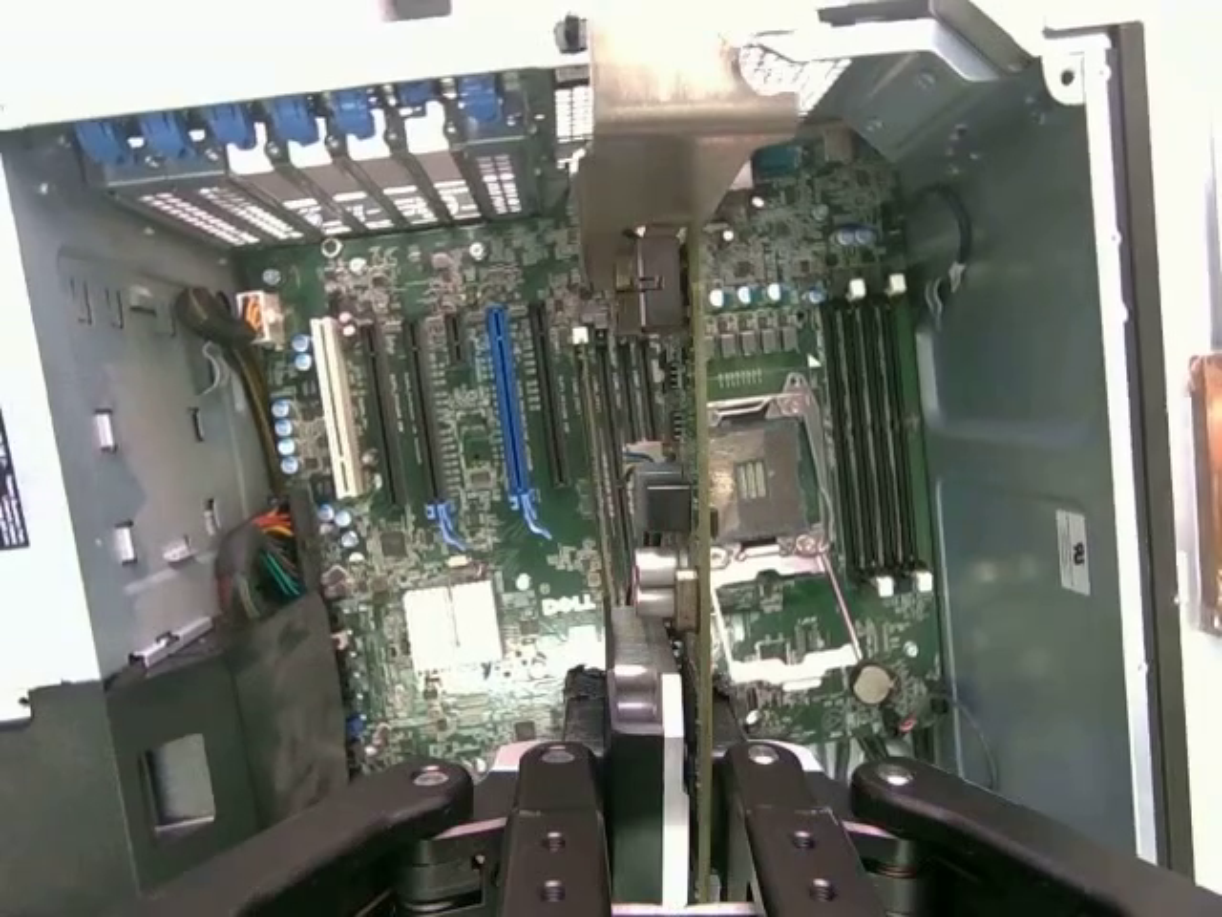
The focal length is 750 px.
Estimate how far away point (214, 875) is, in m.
0.078
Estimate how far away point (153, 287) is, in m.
0.288
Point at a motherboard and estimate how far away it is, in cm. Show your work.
Location: (455, 383)
Edge pixels: (314, 539), (920, 422)
Span in pixels = sqrt((920 - 314)^2 + (539 - 422)^2) = 617 px
Real span ≈ 30.9 cm
Distance from the camera = focal length * real span / span in pixels = 750 * 30.9 / 617 = 37.6 cm
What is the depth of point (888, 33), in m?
0.236
